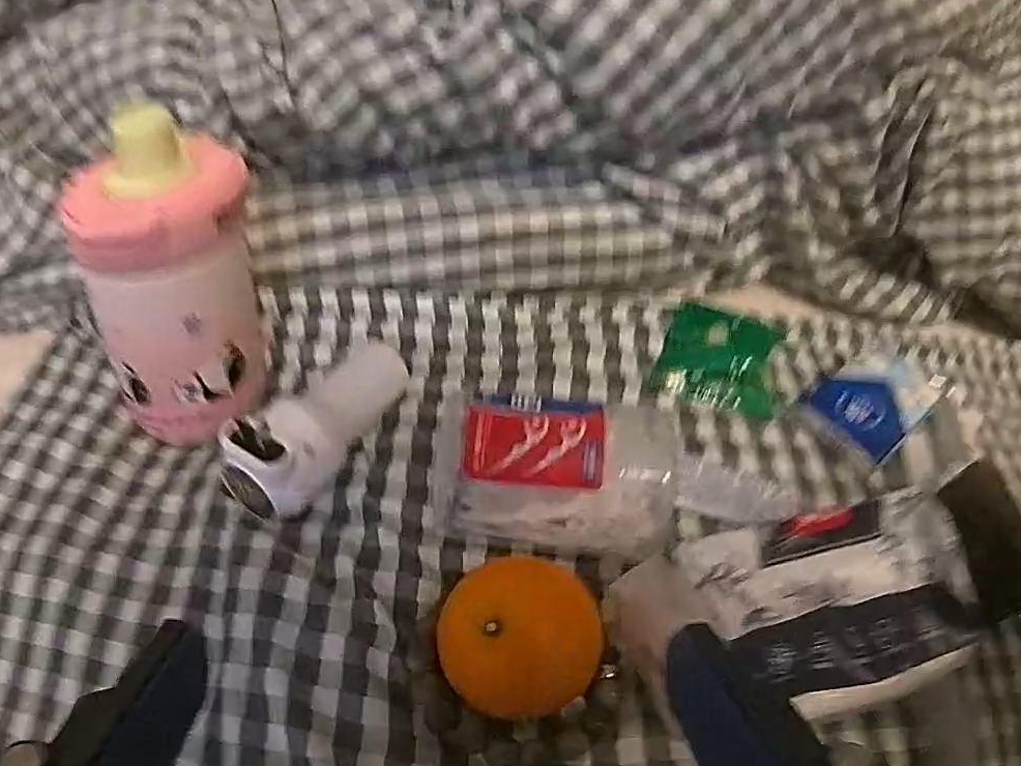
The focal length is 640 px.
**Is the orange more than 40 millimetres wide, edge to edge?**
Yes.

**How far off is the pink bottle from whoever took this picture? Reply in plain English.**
211 millimetres or so.

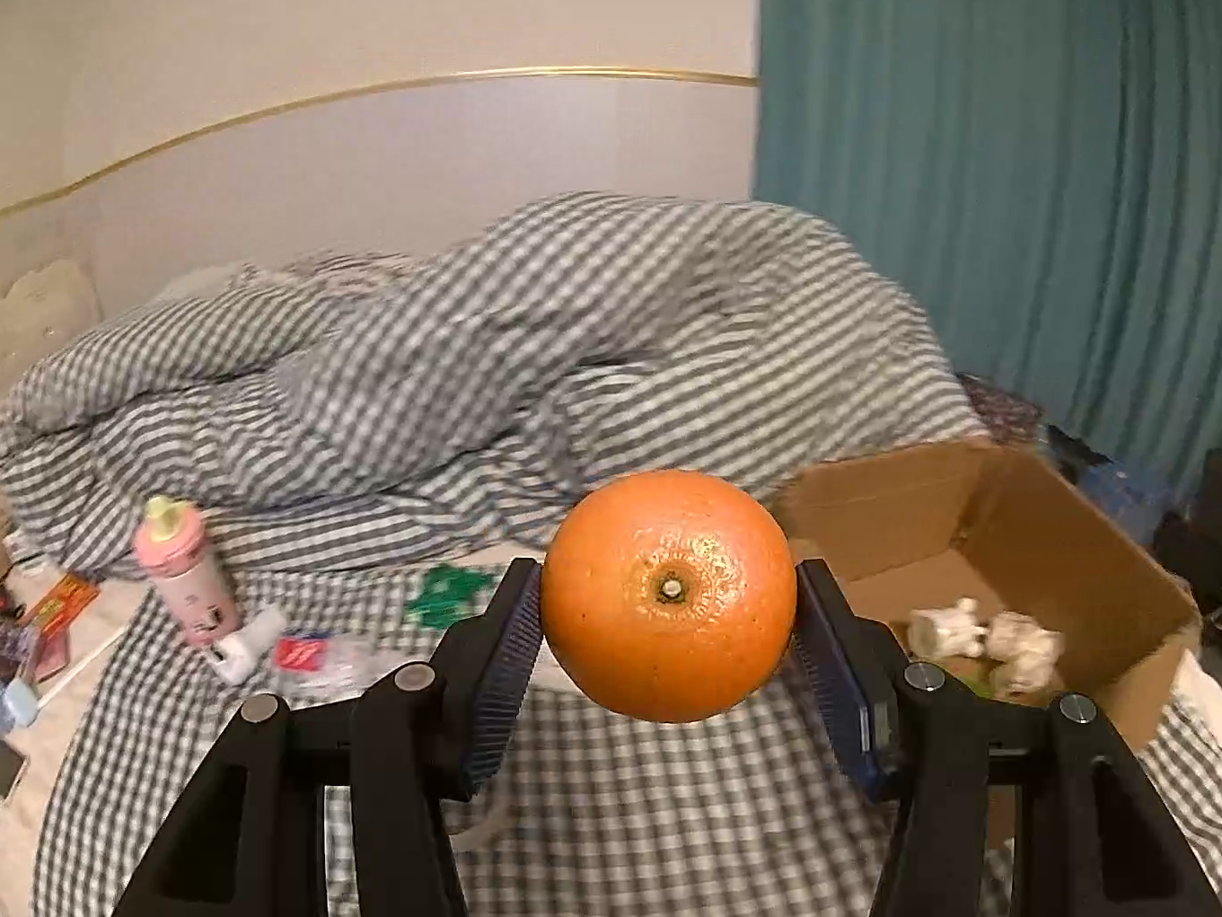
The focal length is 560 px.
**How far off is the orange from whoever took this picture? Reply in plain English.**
96 millimetres or so.

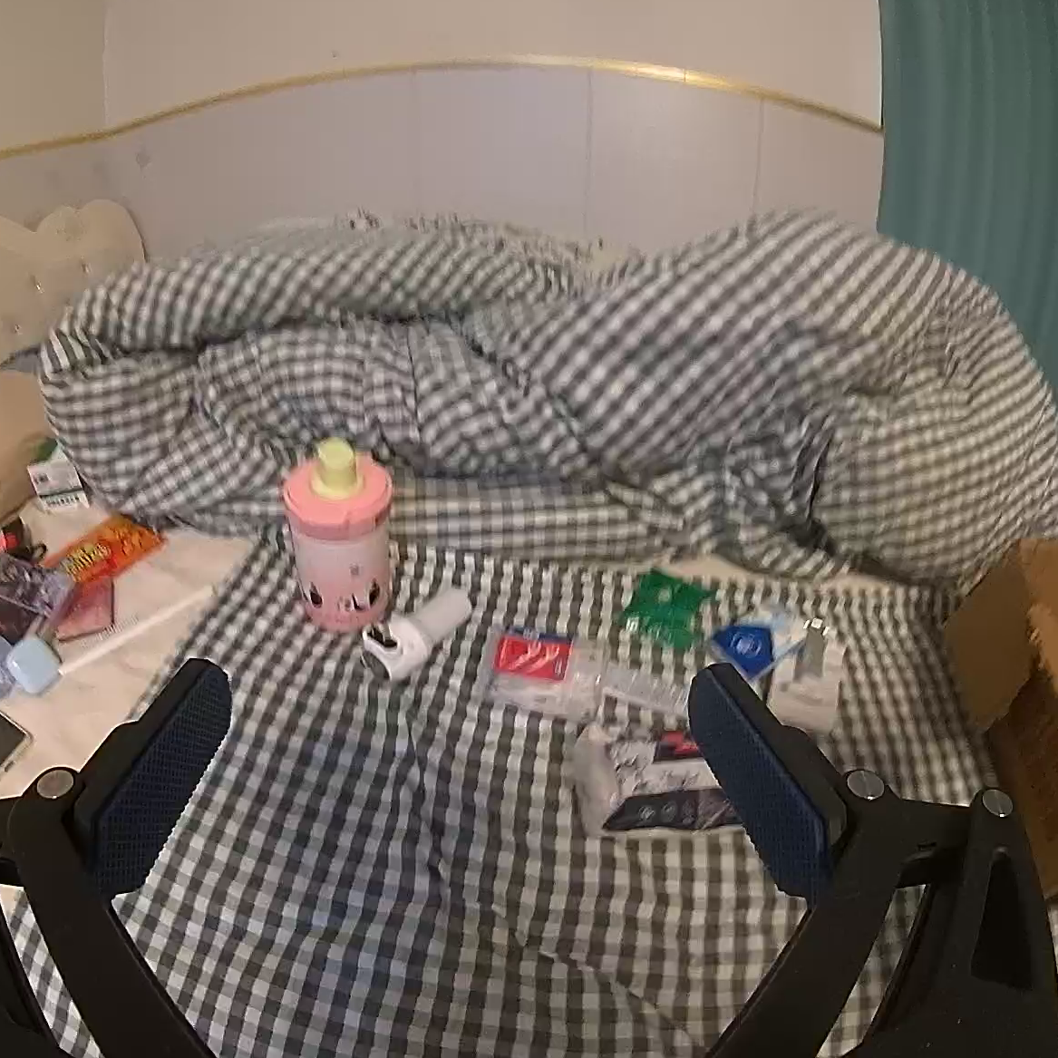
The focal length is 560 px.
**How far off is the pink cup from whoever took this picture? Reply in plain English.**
403 millimetres or so.

